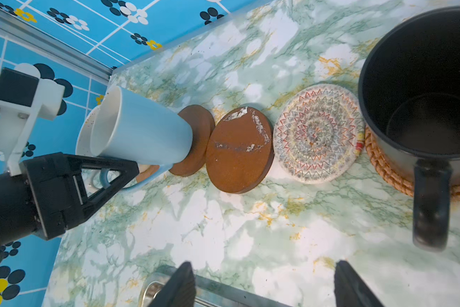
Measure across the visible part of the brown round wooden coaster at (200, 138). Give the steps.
Physical span ≈ 10.6 cm
Edge pixels: (188, 175), (198, 105)
Span in pixels = √((198 - 188)² + (175 - 105)²) = 71 px
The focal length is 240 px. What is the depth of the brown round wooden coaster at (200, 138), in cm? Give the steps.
Depth = focal length · physical span / span in pixels = 240 · 10.6 / 71 = 35.8 cm
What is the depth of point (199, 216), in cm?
32.6
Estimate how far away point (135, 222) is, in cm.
40.3
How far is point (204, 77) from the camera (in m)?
0.410
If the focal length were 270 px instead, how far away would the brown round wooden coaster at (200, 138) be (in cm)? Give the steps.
Depth = focal length · physical span / span in pixels = 270 · 10.6 / 71 = 40.3 cm
